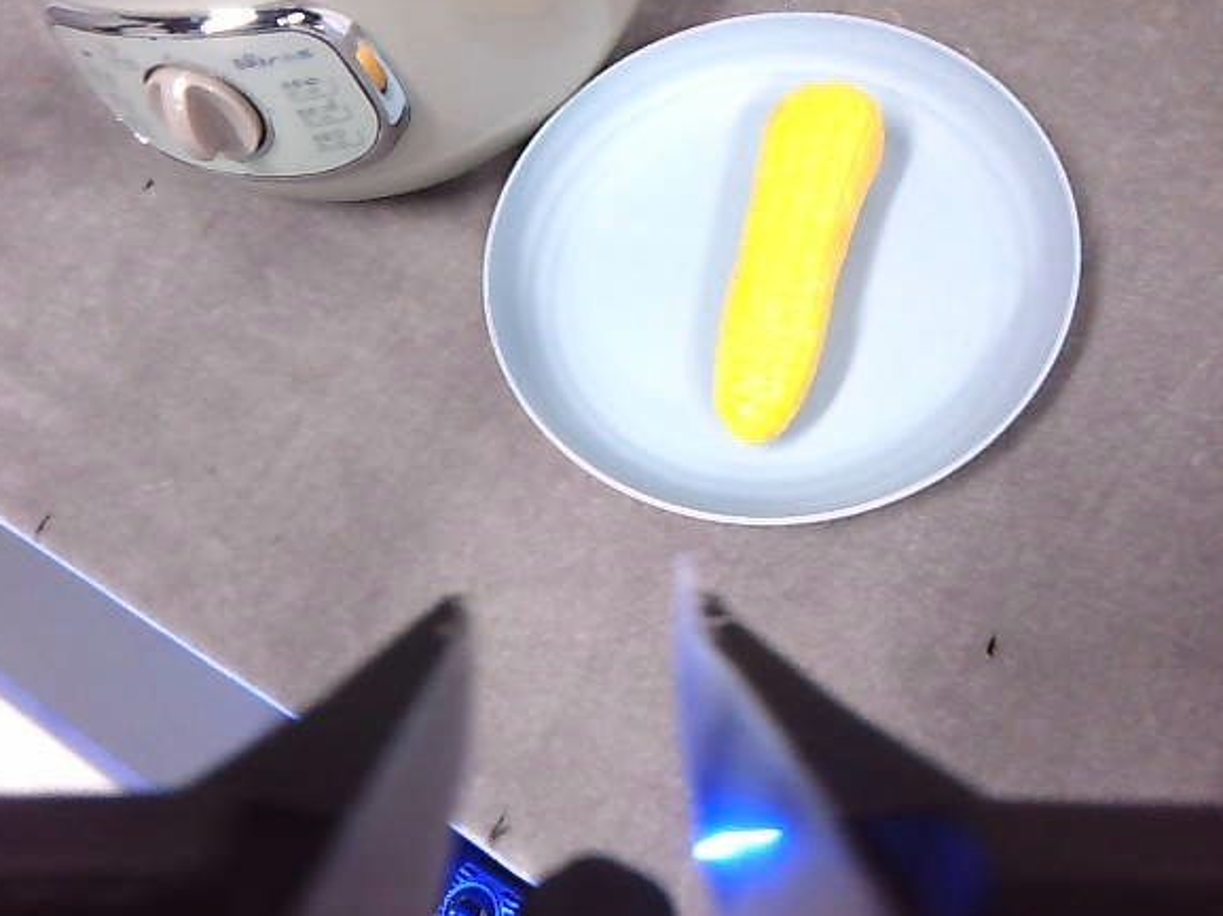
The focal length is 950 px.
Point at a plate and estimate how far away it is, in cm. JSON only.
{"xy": [606, 284], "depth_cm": 36.0}
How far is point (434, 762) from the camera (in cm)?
10.5
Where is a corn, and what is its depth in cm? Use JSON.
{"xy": [798, 263], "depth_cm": 30.8}
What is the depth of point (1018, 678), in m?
0.286
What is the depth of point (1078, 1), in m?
0.366
